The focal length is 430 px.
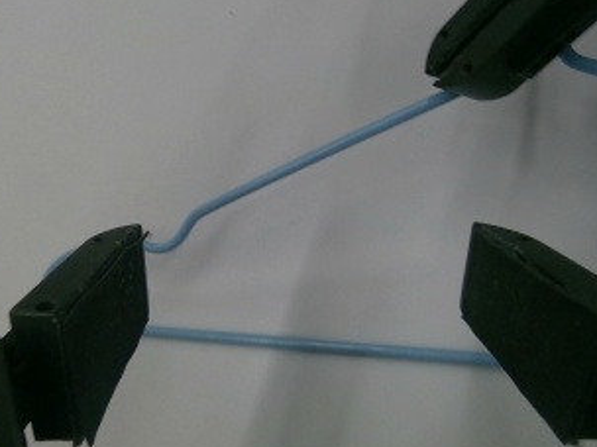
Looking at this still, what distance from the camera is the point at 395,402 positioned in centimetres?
15.0

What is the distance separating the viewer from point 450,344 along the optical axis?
0.155 m

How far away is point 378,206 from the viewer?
7.13 inches

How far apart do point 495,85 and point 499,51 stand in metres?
0.011

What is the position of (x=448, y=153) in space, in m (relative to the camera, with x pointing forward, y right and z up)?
(0.186, 0.063, 0.029)

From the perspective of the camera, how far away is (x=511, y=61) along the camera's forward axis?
12.8cm

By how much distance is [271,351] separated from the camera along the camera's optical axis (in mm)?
164

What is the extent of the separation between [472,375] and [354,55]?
0.508 feet

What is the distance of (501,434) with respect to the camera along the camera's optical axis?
14.1cm

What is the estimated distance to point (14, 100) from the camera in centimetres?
25.2

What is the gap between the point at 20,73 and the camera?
0.859ft

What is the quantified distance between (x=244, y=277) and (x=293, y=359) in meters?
0.039

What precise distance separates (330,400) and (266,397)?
0.024 metres

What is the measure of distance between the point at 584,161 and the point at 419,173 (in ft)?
0.198

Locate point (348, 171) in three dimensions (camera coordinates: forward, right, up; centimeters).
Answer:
(19.1, 2.2, 2.3)

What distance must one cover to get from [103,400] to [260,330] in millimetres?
96

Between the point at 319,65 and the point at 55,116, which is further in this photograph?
the point at 55,116

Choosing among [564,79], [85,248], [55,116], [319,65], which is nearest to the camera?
[85,248]

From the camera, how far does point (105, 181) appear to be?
21.3cm

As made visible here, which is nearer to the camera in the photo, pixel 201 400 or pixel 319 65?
pixel 201 400

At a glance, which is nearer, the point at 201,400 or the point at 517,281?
the point at 517,281

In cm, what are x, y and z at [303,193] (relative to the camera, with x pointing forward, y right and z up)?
(19.0, 0.2, 1.3)

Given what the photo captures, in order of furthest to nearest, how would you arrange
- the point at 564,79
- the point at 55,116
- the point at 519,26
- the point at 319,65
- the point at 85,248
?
the point at 55,116, the point at 319,65, the point at 564,79, the point at 519,26, the point at 85,248
